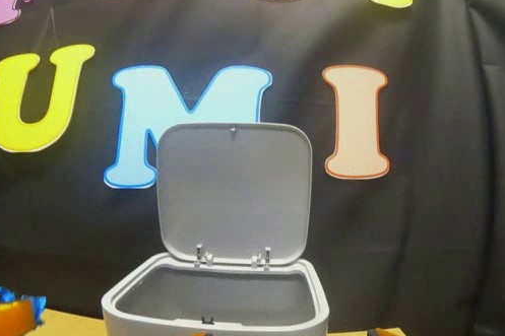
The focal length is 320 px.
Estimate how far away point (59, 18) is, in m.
0.51
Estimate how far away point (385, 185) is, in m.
0.70
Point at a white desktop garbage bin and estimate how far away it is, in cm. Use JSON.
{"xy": [229, 287], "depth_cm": 39.5}
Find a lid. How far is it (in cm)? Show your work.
Pixel: (233, 186)
Endpoints: (158, 193), (310, 193)
Size in pixels = 310 - 158 = 152 px
Physical size ~ 18.7 cm
Depth = focal length * physical size / size in pixels = 320 * 18.7 / 152 = 39.4 cm
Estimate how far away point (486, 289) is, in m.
0.69
